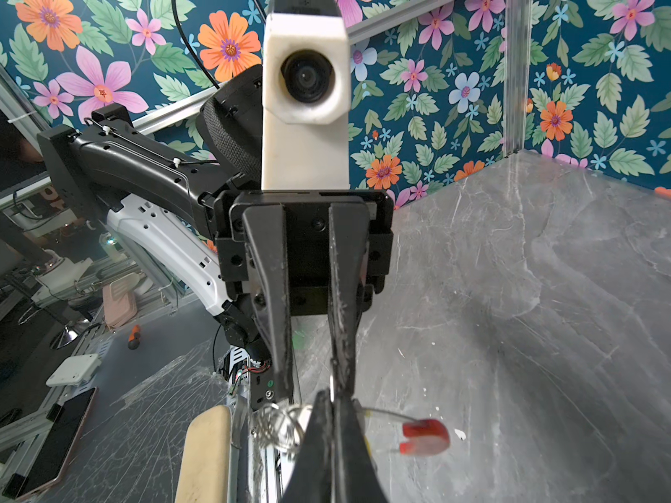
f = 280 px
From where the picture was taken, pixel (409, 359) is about 0.44m away.
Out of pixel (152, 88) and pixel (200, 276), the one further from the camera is pixel (152, 88).
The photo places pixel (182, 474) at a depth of 0.37m.
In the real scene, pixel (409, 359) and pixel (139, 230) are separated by 0.42m, point to point.
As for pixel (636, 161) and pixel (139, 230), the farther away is pixel (636, 161).
